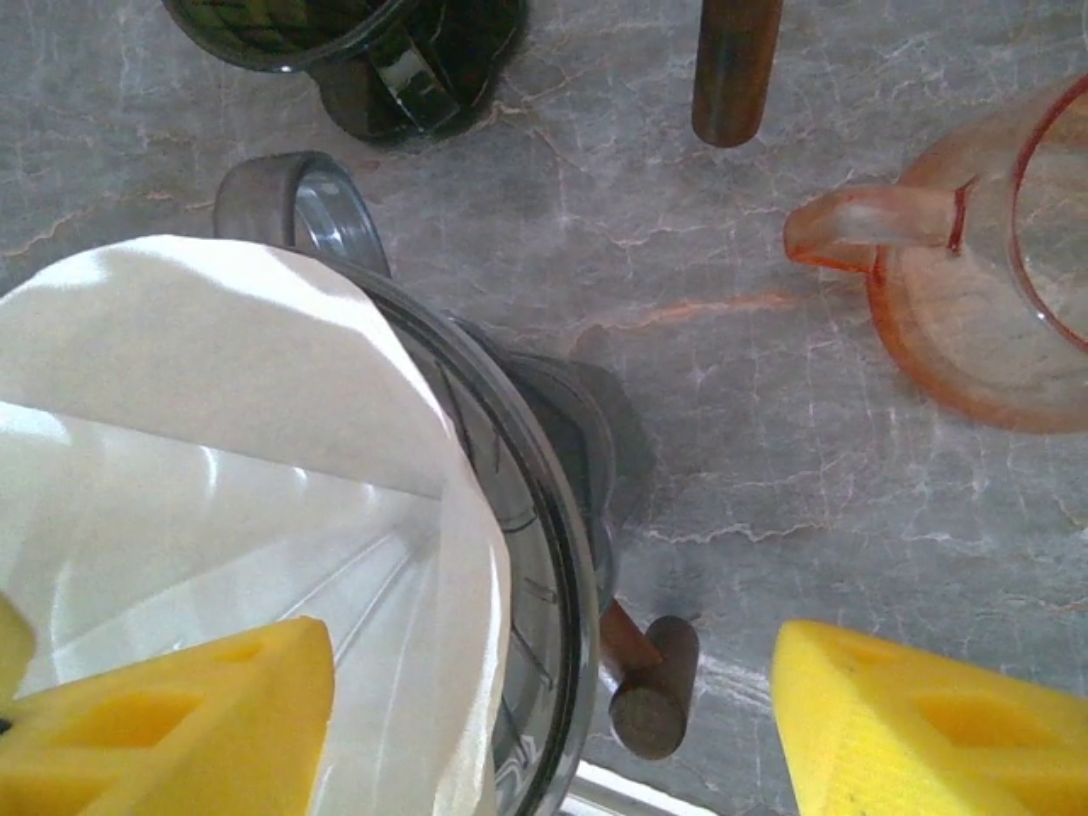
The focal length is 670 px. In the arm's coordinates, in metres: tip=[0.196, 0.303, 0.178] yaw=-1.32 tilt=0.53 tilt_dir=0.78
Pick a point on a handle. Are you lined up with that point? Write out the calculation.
Handle: pixel (840, 228)
Going straight down, the gripper lands at: (673, 494)
Error right in the picture ~ 0.049 m
Error up in the picture ~ 0.079 m
Picture right, in the arm's axes = (cos(yaw), sin(yaw)) = (cos(-1.32), sin(-1.32)) = (0.248, -0.969)
Picture up, in the arm's axes = (-sin(yaw), cos(yaw)) = (0.969, 0.248)
Move = error right * picture right + error up * picture up = 0.049 * (0.248, -0.969) + 0.079 * (0.969, 0.248) = (0.089, -0.028) m
Goal = tip + move = (0.196, 0.303) + (0.089, -0.028) = (0.285, 0.275) m
Distance to move = sqrt(0.089**2 + (-0.028)**2) = 0.093 m
Lined up (within 0.02 m)? 0.093 >= 0.02, so no
